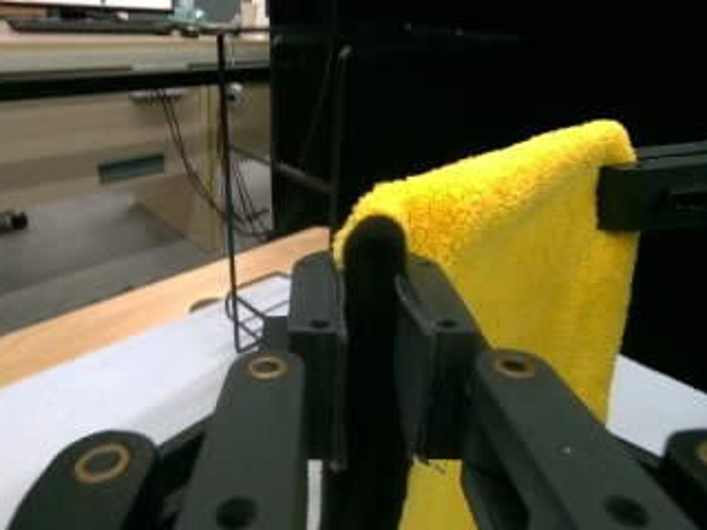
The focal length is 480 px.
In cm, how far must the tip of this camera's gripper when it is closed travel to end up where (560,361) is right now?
10.7

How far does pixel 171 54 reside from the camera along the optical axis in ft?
4.356

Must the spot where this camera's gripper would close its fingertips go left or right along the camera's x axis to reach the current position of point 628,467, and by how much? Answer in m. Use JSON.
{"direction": "right", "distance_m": 0.028}

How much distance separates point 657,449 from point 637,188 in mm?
307

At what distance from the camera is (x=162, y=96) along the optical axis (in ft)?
4.454

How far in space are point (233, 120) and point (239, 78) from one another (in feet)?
1.243

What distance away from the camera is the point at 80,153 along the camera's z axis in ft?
4.198

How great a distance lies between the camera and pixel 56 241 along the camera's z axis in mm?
1686

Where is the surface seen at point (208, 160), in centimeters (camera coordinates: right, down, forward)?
(-48.9, -35.4, 157.7)

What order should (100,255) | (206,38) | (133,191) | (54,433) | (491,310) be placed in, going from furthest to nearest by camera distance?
(133,191)
(100,255)
(206,38)
(54,433)
(491,310)

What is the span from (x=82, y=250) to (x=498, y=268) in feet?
6.032

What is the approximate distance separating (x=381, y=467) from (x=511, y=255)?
0.252 feet

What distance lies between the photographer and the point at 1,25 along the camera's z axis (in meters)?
1.244

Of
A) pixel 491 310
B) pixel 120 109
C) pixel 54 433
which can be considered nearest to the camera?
pixel 491 310

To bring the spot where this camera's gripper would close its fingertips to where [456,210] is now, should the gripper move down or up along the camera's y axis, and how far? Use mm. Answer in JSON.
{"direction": "up", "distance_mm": 18}

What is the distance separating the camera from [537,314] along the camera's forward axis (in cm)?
16.9

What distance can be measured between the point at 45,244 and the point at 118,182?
531 millimetres

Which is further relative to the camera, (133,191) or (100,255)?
(133,191)

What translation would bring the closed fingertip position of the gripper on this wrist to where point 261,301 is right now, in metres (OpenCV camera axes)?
(-0.096, 0.031, 0.376)

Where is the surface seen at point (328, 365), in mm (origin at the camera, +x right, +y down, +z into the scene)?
(-4, 16, 77)

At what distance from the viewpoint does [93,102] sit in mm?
1247

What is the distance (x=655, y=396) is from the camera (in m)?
0.437

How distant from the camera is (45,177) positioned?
4.072 feet

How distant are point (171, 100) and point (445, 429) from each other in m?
1.528

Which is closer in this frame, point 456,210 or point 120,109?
point 456,210

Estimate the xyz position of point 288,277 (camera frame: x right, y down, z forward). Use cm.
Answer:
(-7.4, 1.4, 53.7)
